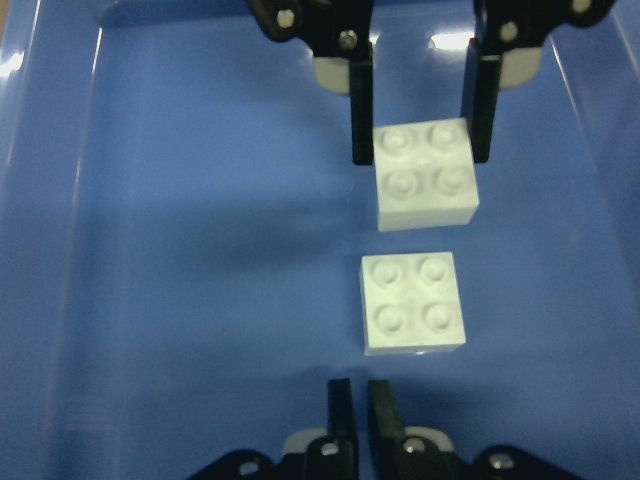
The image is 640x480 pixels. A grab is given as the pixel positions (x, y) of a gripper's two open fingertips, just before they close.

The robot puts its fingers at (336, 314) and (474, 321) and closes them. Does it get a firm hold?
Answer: Yes

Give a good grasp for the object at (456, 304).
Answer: [[329, 311], [480, 306]]

